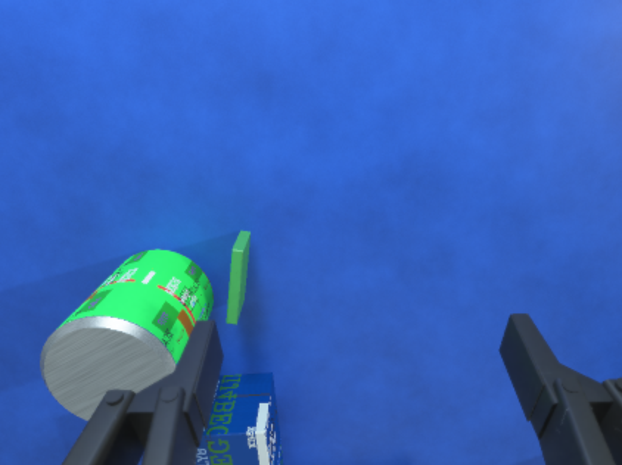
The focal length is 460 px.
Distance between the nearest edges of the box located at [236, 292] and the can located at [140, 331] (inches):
0.6
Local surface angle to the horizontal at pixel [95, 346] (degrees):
0
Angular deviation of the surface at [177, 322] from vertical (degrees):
0
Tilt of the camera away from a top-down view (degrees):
18
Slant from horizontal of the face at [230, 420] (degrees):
90
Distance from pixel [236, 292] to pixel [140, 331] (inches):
3.1
